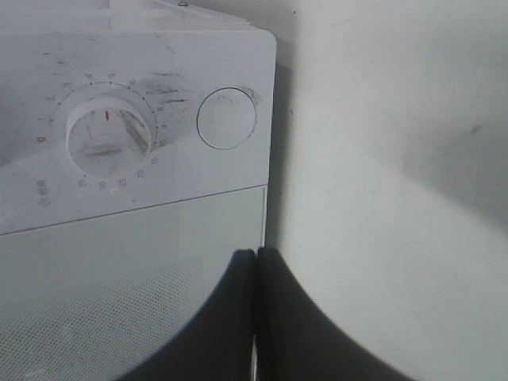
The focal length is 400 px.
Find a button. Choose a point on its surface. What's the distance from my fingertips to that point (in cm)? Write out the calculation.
Where the fingertips would meet: at (254, 278), depth ~ 12.0 cm
Button: at (227, 117), depth ~ 22.1 cm
Forward = object depth - fingertip depth = 22.1 - 12.0 = 10.1 cm
Right of the fingertips ~ -1.5 cm
Down from the fingertips ~ -6.3 cm
Straight-line distance = sqrt(forward**2 + right**2 + down**2) = sqrt(10.1**2 + (-1.5)**2 + (-6.3)**2) = 12.0 cm
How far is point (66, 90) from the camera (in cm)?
18.1
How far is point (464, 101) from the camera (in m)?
0.139
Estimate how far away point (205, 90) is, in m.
0.210
